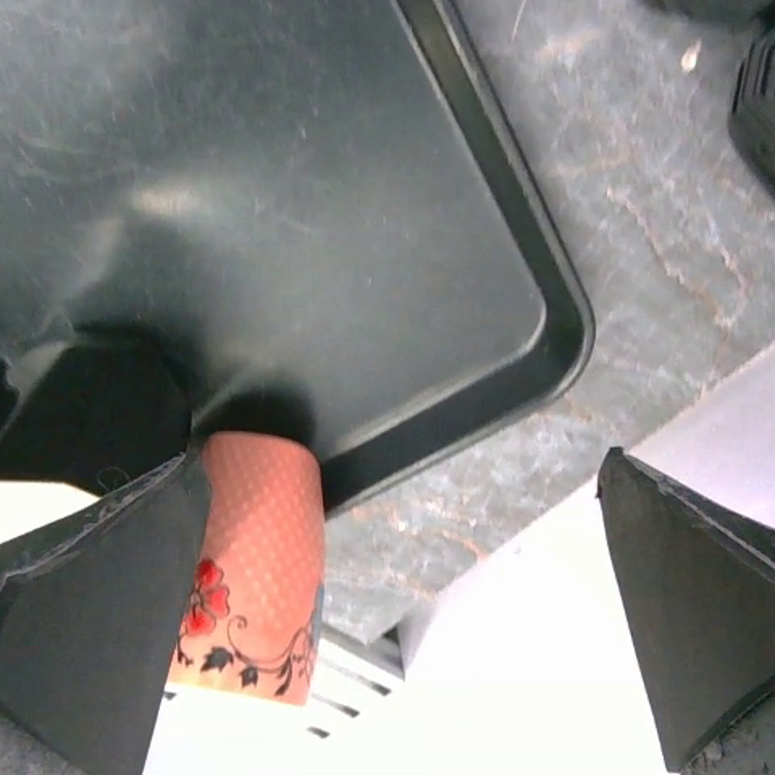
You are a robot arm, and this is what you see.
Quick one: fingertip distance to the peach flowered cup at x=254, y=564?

Approximately 13.9 centimeters.

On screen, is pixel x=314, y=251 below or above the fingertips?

Above.

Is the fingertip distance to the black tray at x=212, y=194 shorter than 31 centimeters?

Yes.

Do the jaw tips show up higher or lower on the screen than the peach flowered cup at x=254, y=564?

Higher.

